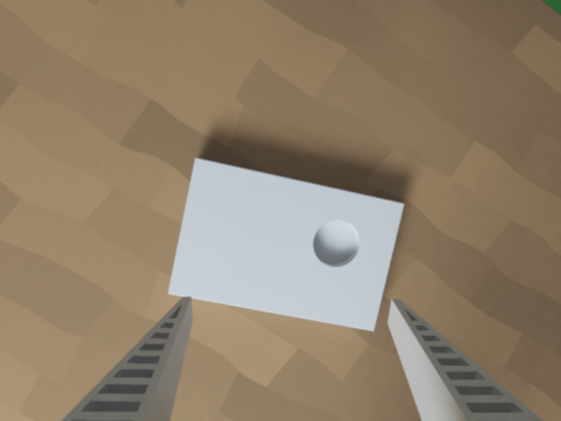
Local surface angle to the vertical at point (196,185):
90°
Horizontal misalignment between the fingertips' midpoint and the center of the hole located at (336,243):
4 centimeters
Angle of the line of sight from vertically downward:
7°
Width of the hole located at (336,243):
3 centimeters
